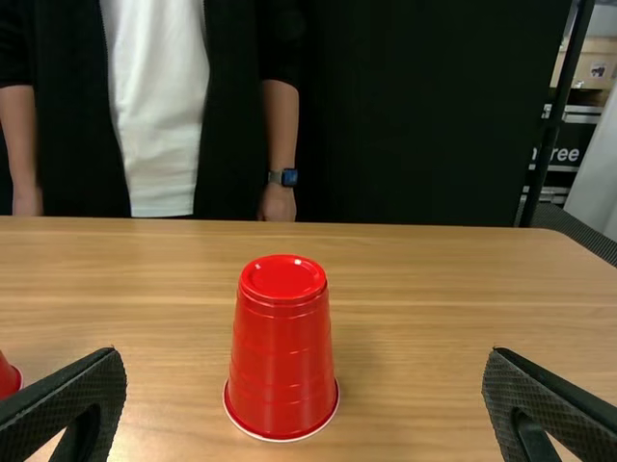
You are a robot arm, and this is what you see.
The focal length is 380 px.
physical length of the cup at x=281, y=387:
13.5 cm
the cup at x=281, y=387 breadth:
7.1 cm
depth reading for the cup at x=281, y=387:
25.8 cm
